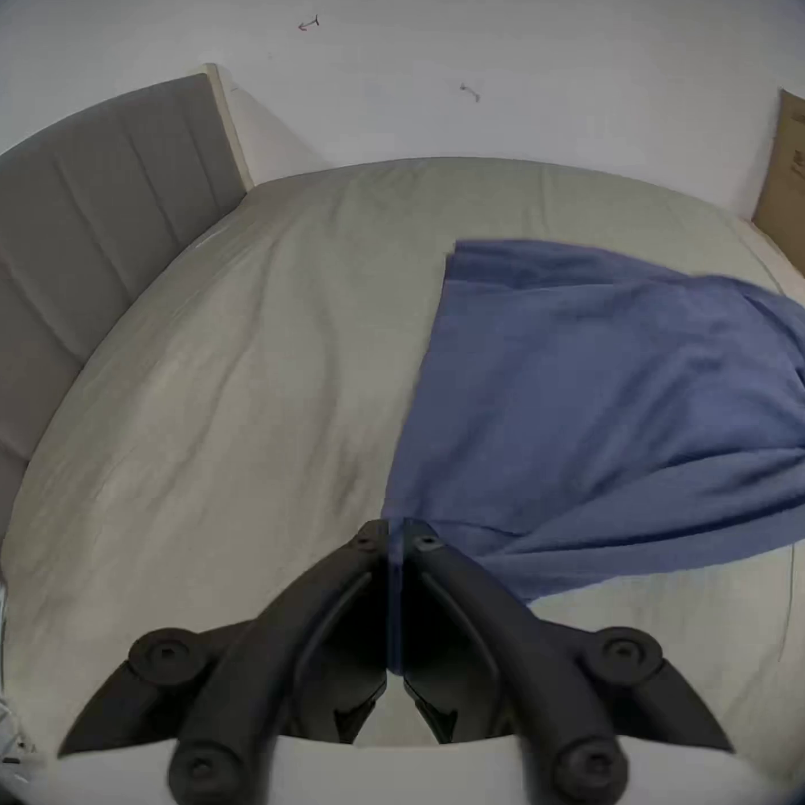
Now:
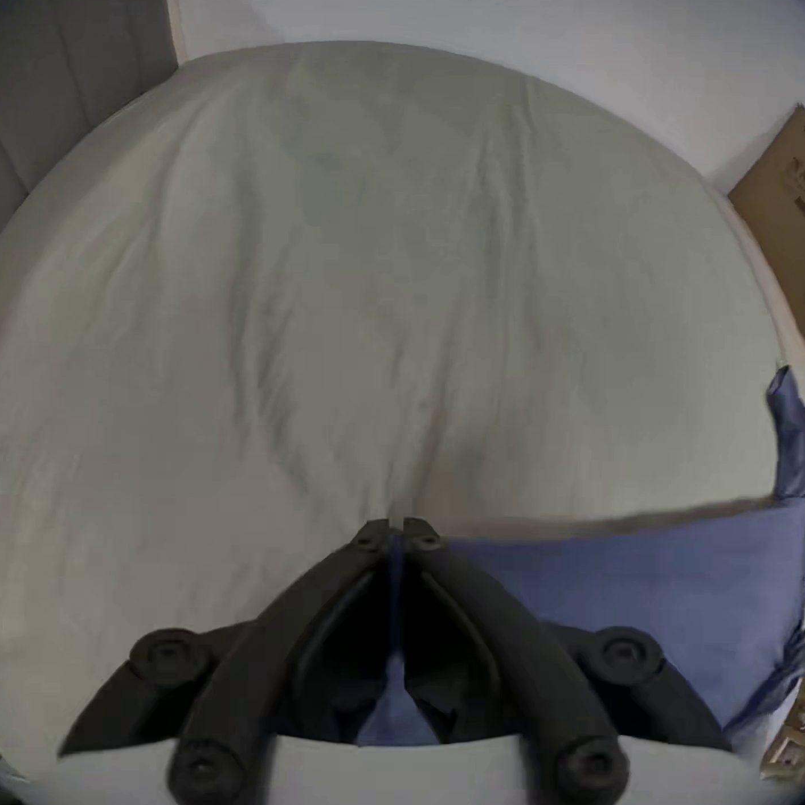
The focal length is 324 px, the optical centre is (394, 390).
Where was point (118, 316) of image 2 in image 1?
[240, 408]
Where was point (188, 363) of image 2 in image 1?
[297, 441]
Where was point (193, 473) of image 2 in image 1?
[300, 511]
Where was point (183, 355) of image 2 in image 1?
[293, 435]
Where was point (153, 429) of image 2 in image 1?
[271, 483]
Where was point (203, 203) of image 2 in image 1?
[296, 327]
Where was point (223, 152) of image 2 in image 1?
[305, 284]
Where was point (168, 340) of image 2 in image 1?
[281, 425]
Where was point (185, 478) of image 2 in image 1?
[293, 515]
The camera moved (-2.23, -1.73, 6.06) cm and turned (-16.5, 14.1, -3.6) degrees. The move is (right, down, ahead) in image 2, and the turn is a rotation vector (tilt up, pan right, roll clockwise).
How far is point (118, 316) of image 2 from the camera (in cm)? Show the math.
Match in image 1: (240, 408)
Lens distortion: too large to triangulate
Estimated depth ~ 12.9 cm
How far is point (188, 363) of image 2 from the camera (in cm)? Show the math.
Match in image 1: (297, 441)
Lens distortion: too large to triangulate
Estimated depth ~ 12.7 cm
